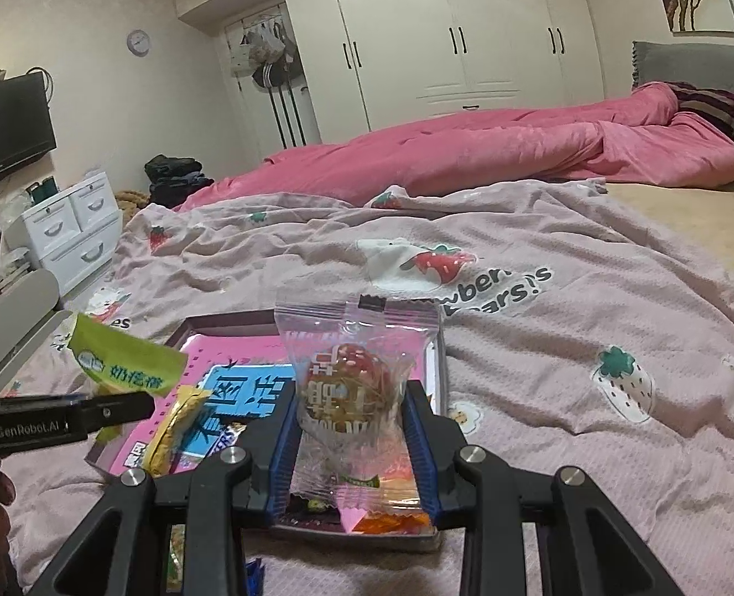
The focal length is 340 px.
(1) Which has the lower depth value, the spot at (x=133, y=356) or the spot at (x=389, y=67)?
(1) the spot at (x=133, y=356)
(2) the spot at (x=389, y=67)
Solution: 1
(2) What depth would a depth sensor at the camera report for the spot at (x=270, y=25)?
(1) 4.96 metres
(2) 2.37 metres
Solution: 2
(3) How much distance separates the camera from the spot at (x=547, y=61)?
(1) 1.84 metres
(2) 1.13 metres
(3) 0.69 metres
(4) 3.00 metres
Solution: 1
